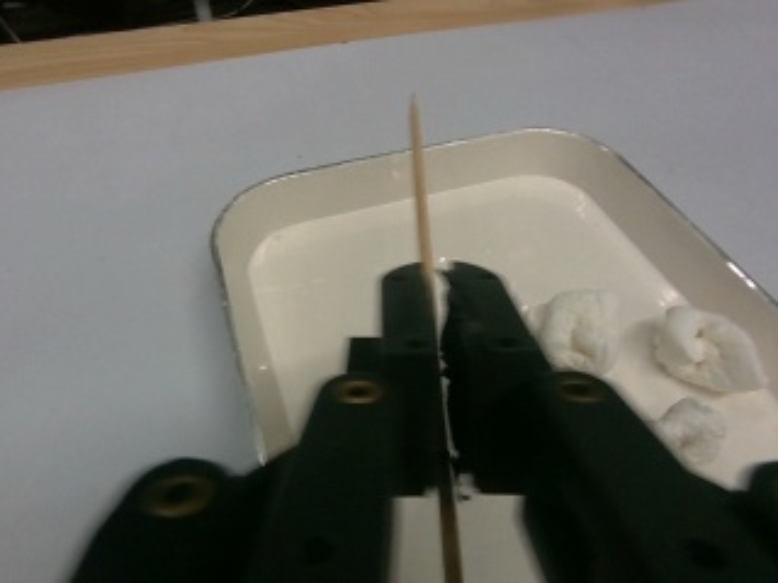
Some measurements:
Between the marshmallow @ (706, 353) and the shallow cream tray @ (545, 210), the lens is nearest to the marshmallow.
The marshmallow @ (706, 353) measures 2.0 centimetres across.
